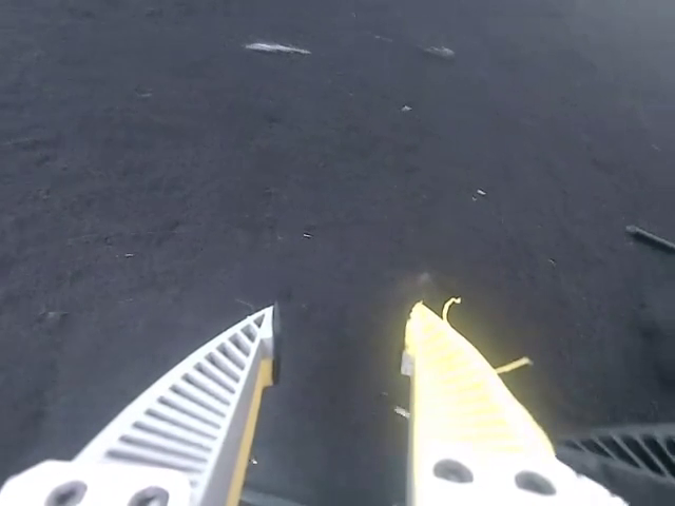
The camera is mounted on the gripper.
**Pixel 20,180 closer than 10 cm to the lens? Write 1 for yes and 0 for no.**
0

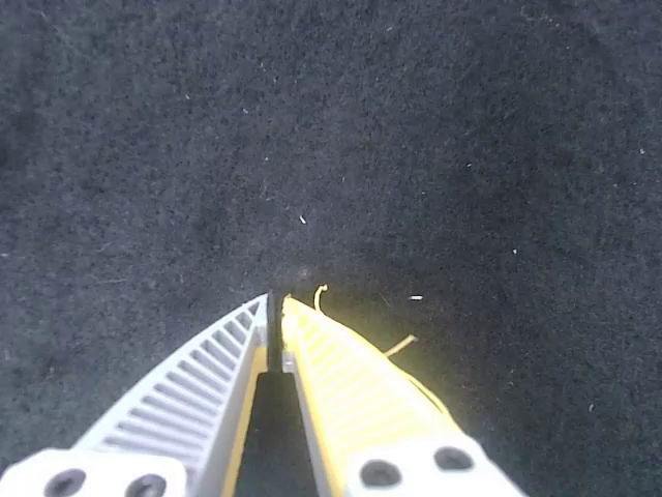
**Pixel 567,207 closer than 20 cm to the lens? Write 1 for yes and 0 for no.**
1

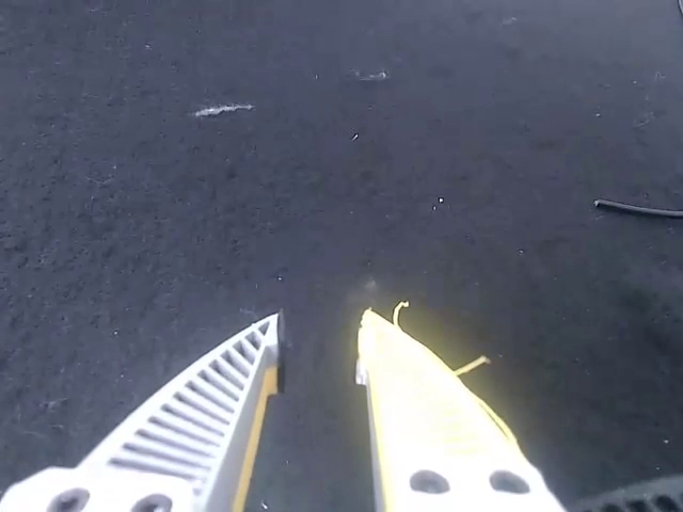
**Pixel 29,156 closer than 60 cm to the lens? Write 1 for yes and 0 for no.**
1

